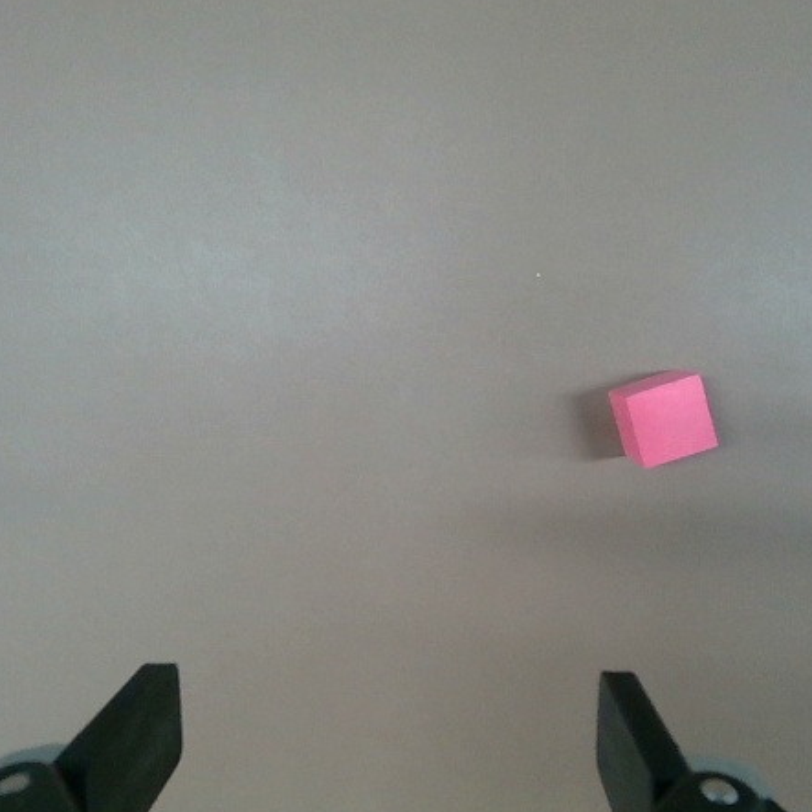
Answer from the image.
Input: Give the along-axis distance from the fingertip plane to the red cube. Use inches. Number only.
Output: 15.3
